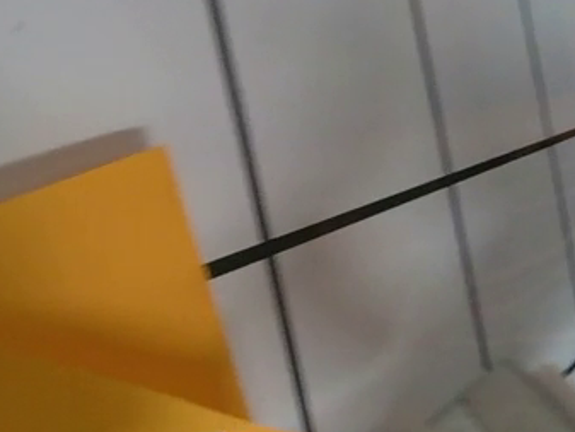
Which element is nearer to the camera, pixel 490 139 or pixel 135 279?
pixel 135 279

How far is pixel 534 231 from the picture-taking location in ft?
0.984

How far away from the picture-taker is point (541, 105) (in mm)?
321

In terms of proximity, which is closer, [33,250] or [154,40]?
[33,250]

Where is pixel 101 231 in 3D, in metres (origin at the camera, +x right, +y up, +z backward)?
(-0.038, -0.003, -0.134)

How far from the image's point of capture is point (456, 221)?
0.814 ft

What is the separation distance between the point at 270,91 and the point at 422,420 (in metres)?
0.115

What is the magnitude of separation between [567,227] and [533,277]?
0.050 m

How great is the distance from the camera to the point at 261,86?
17.6 cm

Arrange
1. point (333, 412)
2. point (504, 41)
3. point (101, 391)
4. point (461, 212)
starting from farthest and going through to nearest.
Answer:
point (504, 41), point (461, 212), point (333, 412), point (101, 391)

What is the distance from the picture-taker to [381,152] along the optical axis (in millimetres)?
216

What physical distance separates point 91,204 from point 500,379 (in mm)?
89

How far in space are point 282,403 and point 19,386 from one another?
0.076 m

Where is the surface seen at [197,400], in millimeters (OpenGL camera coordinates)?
(-20, -41, -149)

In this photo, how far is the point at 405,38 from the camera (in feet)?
0.766

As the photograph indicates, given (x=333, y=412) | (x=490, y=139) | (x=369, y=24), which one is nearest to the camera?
(x=333, y=412)

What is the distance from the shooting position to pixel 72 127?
132 mm

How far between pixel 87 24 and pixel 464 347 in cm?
17.1

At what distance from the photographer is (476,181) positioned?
26.3 cm

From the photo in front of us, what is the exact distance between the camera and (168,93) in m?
0.152

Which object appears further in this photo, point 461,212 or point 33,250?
point 461,212

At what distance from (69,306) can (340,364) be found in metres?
0.088

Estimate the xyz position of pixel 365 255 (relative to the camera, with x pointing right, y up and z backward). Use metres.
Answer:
(0.023, -0.012, -0.204)
